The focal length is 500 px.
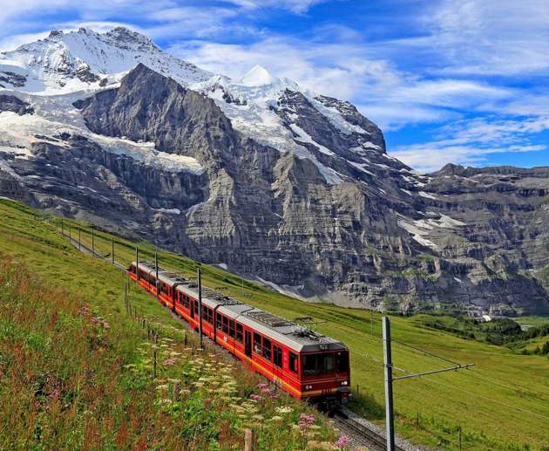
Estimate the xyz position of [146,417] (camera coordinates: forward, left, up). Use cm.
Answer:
(1172, 300, -451)

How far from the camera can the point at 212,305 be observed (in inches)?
1601

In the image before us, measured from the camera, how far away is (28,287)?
2071 centimetres

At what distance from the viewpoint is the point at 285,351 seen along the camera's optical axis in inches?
1113

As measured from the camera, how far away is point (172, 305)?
53644 mm

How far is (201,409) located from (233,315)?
73.0 feet

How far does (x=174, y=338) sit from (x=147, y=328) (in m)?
3.30

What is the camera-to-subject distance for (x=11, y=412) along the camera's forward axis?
9515mm

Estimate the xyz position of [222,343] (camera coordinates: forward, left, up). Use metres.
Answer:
(37.73, 3.93, -8.94)

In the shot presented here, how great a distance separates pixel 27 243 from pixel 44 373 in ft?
199

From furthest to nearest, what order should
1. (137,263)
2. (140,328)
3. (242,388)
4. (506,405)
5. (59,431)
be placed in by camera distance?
(137,263) → (506,405) → (140,328) → (242,388) → (59,431)

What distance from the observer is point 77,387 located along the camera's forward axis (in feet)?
39.8

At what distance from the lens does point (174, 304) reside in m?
53.0

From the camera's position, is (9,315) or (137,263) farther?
(137,263)

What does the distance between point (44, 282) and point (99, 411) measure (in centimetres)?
2202

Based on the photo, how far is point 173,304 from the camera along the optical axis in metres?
53.4

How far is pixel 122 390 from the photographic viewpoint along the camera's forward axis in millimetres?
13282

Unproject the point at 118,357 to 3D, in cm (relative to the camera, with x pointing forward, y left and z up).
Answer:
(1679, 524, -444)

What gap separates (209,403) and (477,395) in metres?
45.0

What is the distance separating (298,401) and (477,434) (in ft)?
47.0

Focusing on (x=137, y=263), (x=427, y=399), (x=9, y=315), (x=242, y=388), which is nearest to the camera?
(x=9, y=315)

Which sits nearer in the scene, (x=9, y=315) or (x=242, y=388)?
(x=9, y=315)

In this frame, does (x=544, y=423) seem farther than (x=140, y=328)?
Yes
